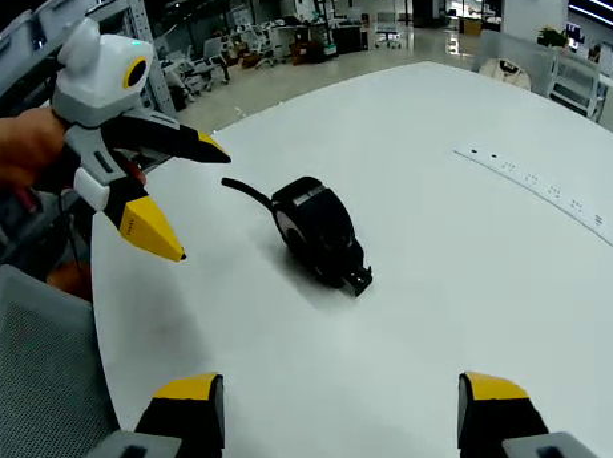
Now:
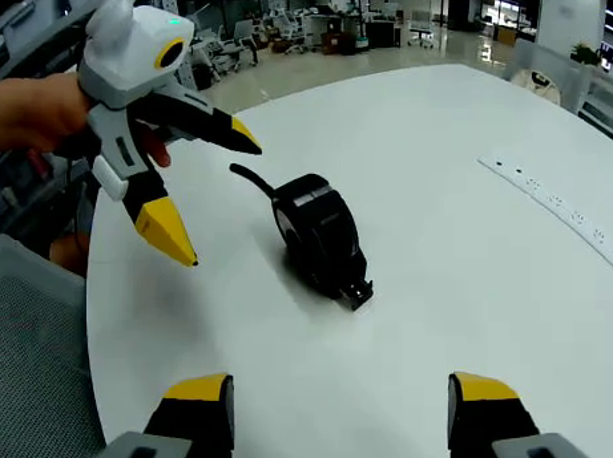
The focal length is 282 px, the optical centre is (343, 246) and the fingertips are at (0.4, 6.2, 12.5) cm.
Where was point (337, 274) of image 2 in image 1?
[337, 266]
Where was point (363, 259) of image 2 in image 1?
[360, 248]
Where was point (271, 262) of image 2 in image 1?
[273, 262]
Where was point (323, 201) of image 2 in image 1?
[319, 198]
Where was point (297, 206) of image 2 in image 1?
[296, 205]
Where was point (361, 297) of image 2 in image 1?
[363, 283]
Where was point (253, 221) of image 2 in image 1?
[253, 226]
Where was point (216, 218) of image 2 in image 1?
[215, 229]
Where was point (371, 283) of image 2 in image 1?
[370, 269]
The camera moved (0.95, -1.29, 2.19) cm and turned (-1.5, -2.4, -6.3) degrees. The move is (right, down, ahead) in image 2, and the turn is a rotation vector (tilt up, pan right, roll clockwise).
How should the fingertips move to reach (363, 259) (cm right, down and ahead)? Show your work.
Same point in image 1: (360, 248)
Lens distortion: small
With the camera's turn undone = (360, 248) rotated by (1.5, 2.4, 6.3) degrees = (372, 243)
Parallax in y = 243 - 259 = -16 px
Pixels from centre = 243 - 246 = -3 px
Depth = (focal length · move down - pixels from centre · move ahead) / parallax = (282 · (-1.29) - (-3) · 2.19) / (-16) = (-363.78 - (-6.57)) / (-16) = -357.21 / (-16) = 22.3 cm
Right of the camera = (x - centre x) · depth / focal length = (363 - 343) · 22.3 / 282 = 1.6 cm
Down from the camera = (y - centre y) · depth / focal length = (259 - 246) · 22.3 / 282 = 1.0 cm
From the fingertips = (right, down, depth) - fingertips = (1.6, 1.0, 22.3) - (0.4, 6.2, 12.5) = (1.2, -5.2, 9.8) cm
Would closing now pinch that exact spot? no
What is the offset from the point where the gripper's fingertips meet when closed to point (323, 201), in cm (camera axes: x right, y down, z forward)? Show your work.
Same point in image 1: (319, 198)
Lens distortion: small
With the camera's turn undone = (319, 198) rotated by (1.5, 2.4, 6.3) degrees = (337, 189)
Parallax in x = 337 - 323 = 14 px
Pixels from centre = 337 - 343 = -6 px
Depth = (focal length · move right - pixels from centre · move ahead) / parallax = (282 · 0.95 - (-6) · 2.19) / 14 = (267.9 - (-13.14)) / 14 = 281.04 / 14 = 20.1 cm
Right of the camera = (x - centre x) · depth / focal length = (323 - 343) · 20.1 / 282 = -1.4 cm
Down from the camera = (y - centre y) · depth / focal length = (201 - 246) · 20.1 / 282 = -3.2 cm
From the fingertips = (right, down, depth) - fingertips = (-1.4, -3.2, 20.1) - (0.4, 6.2, 12.5) = (-1.8, -9.4, 7.6) cm
Would closing now pinch that exact spot? no
